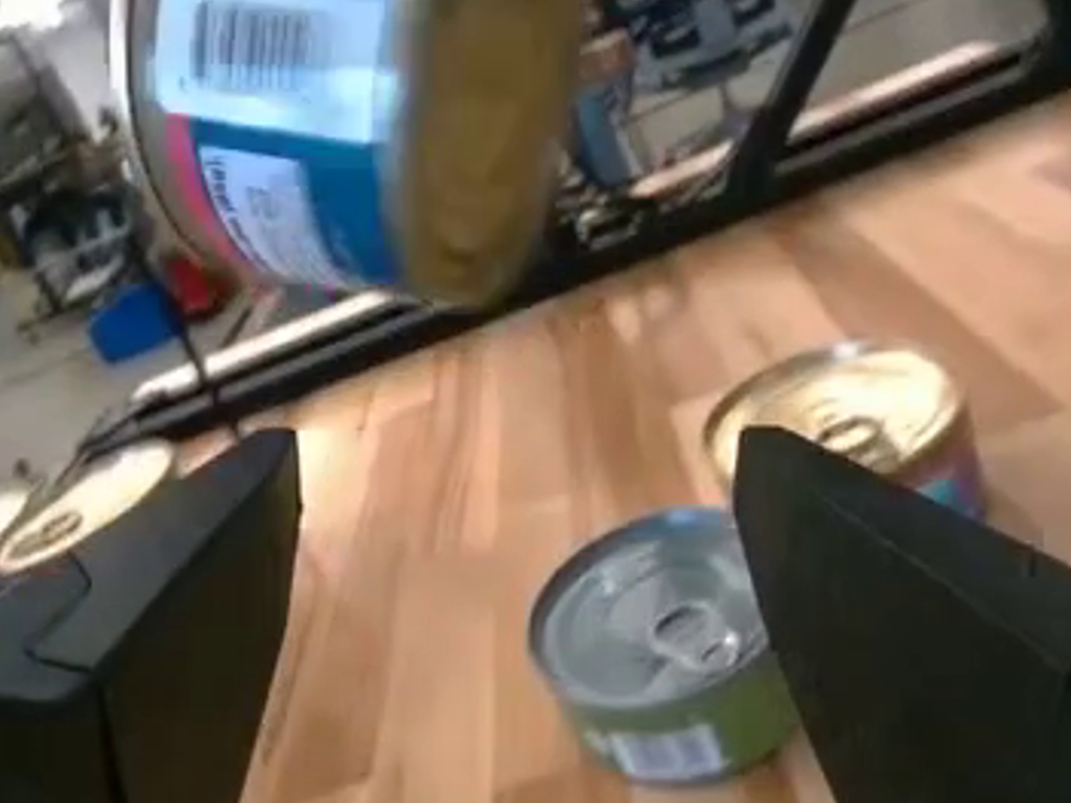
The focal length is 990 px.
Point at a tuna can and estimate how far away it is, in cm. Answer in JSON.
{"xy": [865, 398], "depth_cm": 33.3}
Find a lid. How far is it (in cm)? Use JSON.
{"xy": [648, 627], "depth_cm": 29.5}
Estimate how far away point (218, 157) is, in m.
0.126
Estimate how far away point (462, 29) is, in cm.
12.1
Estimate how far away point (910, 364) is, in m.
0.336
